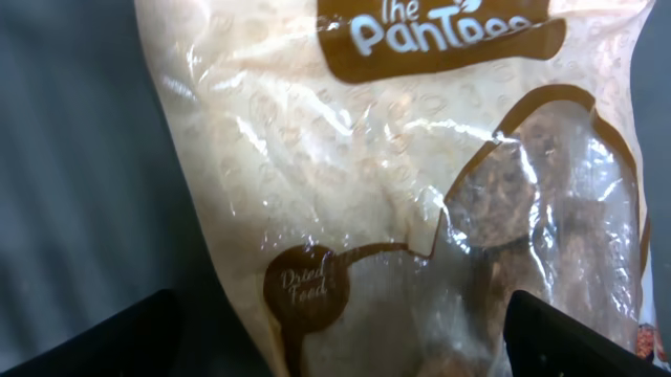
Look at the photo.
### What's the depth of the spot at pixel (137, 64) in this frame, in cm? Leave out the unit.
10

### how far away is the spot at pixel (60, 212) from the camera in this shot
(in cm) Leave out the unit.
10

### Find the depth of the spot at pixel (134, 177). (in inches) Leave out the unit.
4

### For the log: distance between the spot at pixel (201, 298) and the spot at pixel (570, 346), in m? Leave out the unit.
0.10

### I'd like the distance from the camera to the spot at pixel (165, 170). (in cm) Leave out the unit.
10

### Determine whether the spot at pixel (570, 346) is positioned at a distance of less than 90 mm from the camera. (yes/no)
Yes

